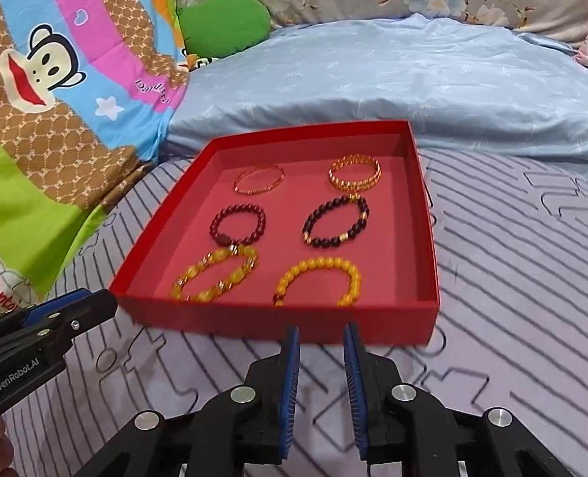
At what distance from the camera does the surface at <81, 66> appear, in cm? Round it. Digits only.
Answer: 47
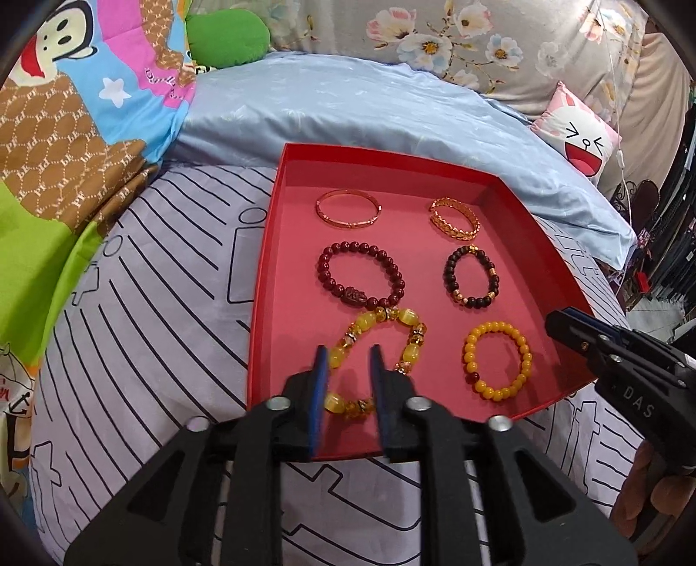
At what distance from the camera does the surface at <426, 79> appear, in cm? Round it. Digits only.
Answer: 75
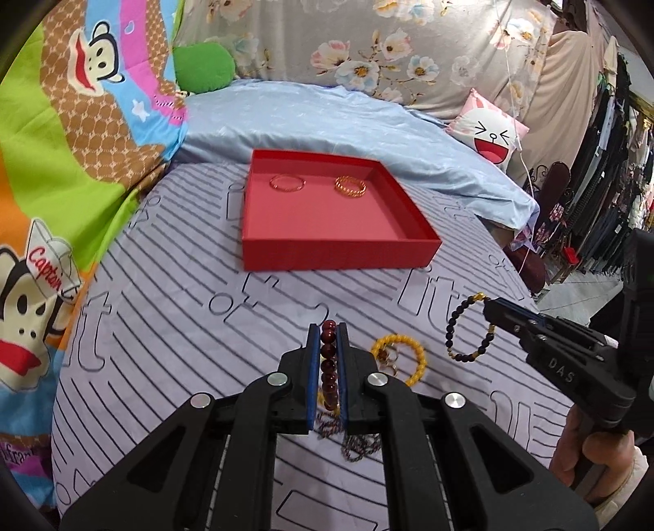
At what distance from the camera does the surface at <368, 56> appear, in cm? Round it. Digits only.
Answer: 91
